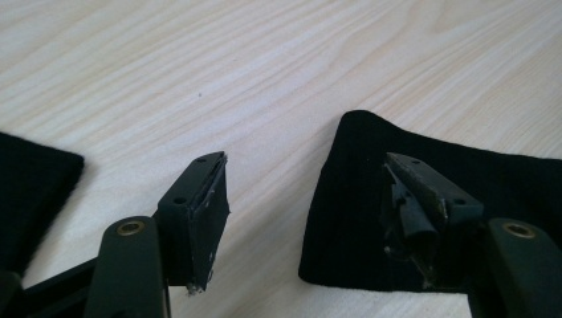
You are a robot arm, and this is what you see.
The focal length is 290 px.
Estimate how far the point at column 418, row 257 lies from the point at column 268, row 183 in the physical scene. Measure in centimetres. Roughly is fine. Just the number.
8

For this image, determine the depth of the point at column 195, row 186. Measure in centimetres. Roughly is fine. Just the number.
8

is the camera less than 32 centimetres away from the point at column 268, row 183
Yep

